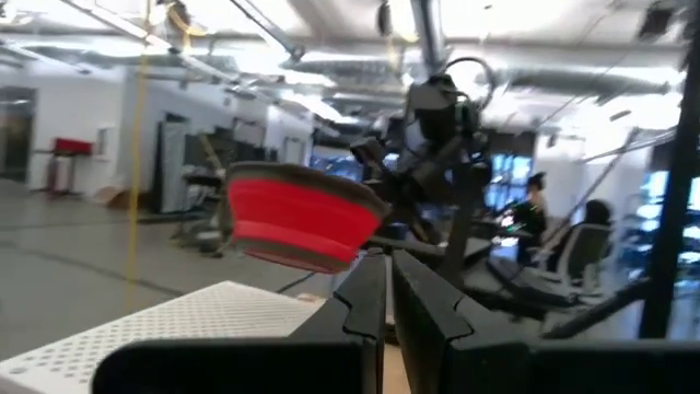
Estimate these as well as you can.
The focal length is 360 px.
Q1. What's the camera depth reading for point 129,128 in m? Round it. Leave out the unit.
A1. 5.2

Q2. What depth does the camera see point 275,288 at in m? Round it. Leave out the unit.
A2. 3.6

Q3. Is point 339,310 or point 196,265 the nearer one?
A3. point 339,310

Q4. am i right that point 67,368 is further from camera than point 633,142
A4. no

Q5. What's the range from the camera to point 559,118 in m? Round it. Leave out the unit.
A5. 4.4

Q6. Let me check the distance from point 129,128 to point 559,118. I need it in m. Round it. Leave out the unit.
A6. 6.0

